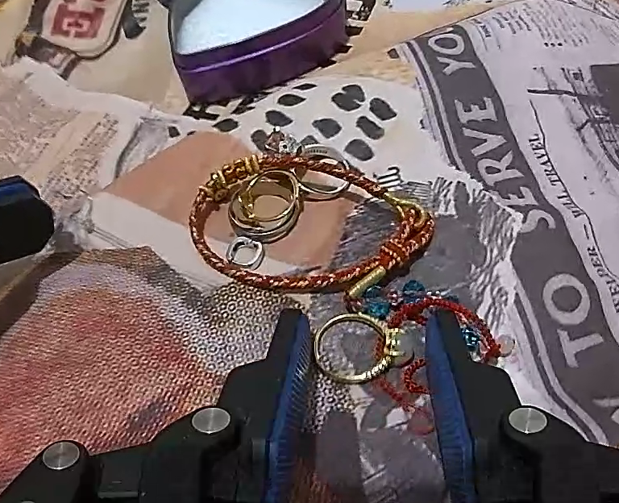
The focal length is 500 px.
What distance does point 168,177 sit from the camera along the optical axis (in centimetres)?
17.1

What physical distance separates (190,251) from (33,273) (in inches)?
2.26

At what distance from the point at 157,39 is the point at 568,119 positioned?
0.798 ft

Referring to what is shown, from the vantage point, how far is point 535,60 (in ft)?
0.627

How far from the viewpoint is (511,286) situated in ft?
0.433

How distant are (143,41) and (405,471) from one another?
289 mm

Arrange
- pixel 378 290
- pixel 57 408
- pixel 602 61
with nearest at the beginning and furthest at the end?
pixel 57 408 → pixel 378 290 → pixel 602 61

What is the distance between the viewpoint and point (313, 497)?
0.097 m

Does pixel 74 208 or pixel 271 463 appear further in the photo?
pixel 74 208

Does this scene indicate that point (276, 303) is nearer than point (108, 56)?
Yes

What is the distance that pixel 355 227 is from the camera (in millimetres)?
151

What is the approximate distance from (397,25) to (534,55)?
0.295 feet

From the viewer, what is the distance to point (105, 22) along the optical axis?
0.302m

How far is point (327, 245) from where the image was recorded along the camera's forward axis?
0.148 metres

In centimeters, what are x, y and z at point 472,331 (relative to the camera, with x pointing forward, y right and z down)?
(12.4, 4.2, 2.2)

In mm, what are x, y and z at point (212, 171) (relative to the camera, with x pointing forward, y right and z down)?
(170, -34, -27)

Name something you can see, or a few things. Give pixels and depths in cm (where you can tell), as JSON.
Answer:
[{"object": "purple heart-shaped tin", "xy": [256, 75], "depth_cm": 24.0}, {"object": "braided orange bracelet", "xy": [297, 276]}, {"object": "red thread bracelet", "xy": [417, 381]}, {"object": "gold ring", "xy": [353, 349]}, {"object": "silver ring", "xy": [325, 155]}]

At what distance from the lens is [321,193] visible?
16.1 cm
